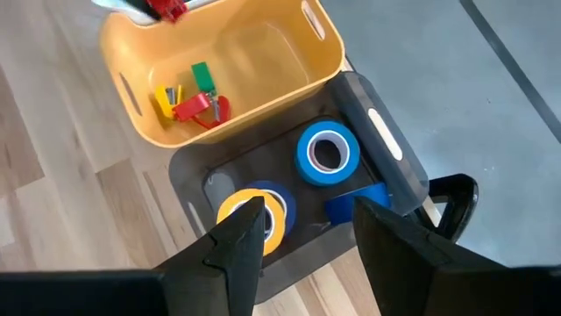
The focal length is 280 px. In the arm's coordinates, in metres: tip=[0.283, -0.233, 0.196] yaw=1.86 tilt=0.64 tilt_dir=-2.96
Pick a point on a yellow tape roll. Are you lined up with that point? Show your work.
Yellow tape roll: at (276, 219)
Going straight down, the gripper lands at: (284, 223)
Error right in the picture ≈ -0.007 m
Error up in the picture ≈ 0.004 m
Picture right, in the arm's axes = (cos(yaw), sin(yaw)) = (cos(1.86), sin(1.86)) = (-0.285, 0.958)
Picture up, in the arm's axes = (-sin(yaw), cos(yaw)) = (-0.958, -0.285)
Move = error right × picture right + error up × picture up = -0.007 × (-0.285, 0.958) + 0.004 × (-0.958, -0.285) = (-0.002, -0.008) m
Target = tip + move = (0.283, -0.233) + (-0.002, -0.008) = (0.281, -0.241) m
Distance to move = √((-0.002)² + (-0.008)²) = 0.008 m
Lined up (within 0.02 m)? 0.008 < 0.02, so yes
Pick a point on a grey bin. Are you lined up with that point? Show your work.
Grey bin: at (385, 167)
Going straight down, the gripper lands at: (284, 223)
Error right in the picture ≈ 0.107 m
Error up in the picture ≈ 0.059 m
Picture right, in the arm's axes = (cos(yaw), sin(yaw)) = (cos(1.86), sin(1.86)) = (-0.285, 0.958)
Picture up, in the arm's axes = (-sin(yaw), cos(yaw)) = (-0.958, -0.285)
Move = error right × picture right + error up × picture up = 0.107 × (-0.285, 0.958) + 0.059 × (-0.958, -0.285) = (-0.087, 0.086) m
Target = tip + move = (0.283, -0.233) + (-0.087, 0.086) = (0.196, -0.147) m
Distance to move = √((-0.087)² + 0.086²) = 0.122 m
Lined up (within 0.02 m)? 0.122 ≥ 0.02, so no
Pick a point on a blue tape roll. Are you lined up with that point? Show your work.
Blue tape roll: at (327, 151)
Going straight down, the gripper lands at: (284, 223)
Error right in the picture ≈ 0.049 m
Error up in the picture ≈ 0.078 m
Picture right, in the arm's axes = (cos(yaw), sin(yaw)) = (cos(1.86), sin(1.86)) = (-0.285, 0.958)
Picture up, in the arm's axes = (-sin(yaw), cos(yaw)) = (-0.958, -0.285)
Move = error right × picture right + error up × picture up = 0.049 × (-0.285, 0.958) + 0.078 × (-0.958, -0.285) = (-0.089, 0.025) m
Target = tip + move = (0.283, -0.233) + (-0.089, 0.025) = (0.194, -0.208) m
Distance to move = √((-0.089)² + 0.025²) = 0.092 m
Lined up (within 0.02 m)? 0.092 ≥ 0.02, so no
